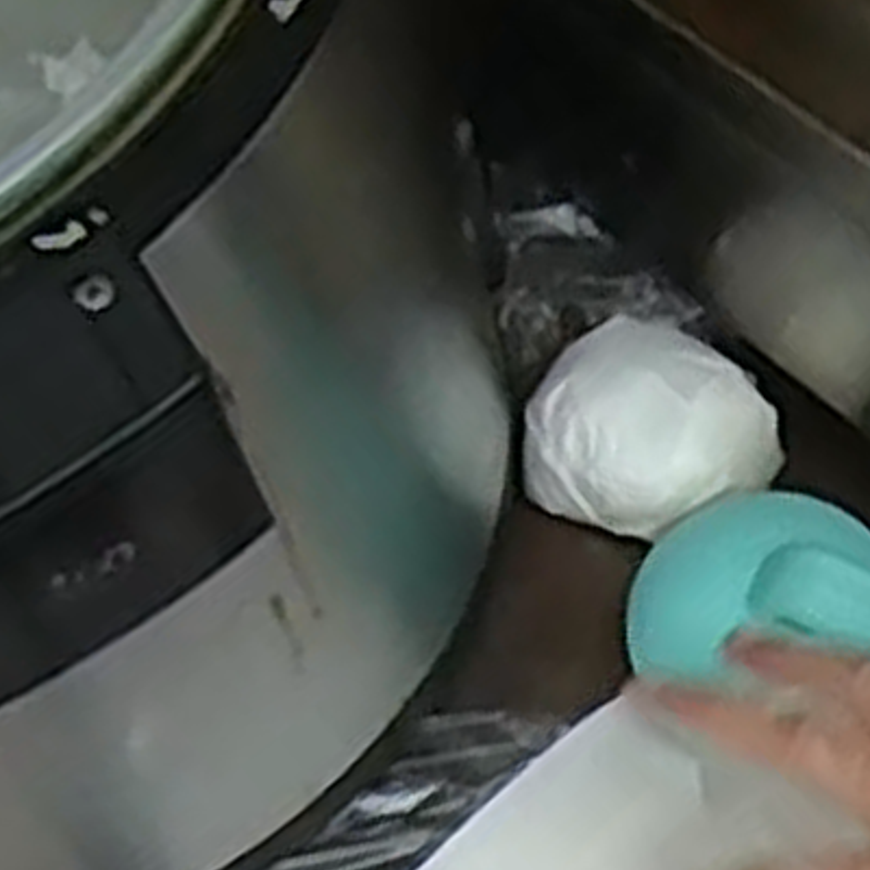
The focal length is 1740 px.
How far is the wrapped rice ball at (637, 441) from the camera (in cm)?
62.5
